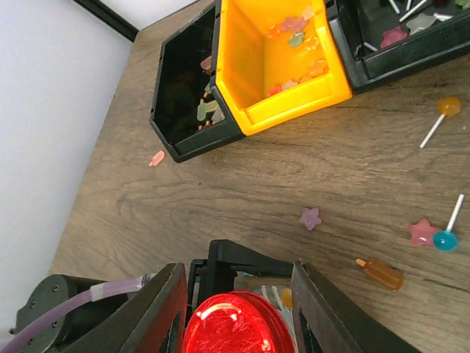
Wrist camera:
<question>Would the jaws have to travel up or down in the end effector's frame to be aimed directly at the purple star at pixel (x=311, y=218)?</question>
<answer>down</answer>
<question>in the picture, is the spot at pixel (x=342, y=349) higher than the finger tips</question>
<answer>no</answer>
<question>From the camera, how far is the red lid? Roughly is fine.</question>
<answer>14 cm</answer>
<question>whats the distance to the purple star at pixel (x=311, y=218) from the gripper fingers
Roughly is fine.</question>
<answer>19 cm</answer>
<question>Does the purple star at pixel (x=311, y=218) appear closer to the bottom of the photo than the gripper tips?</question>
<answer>no</answer>
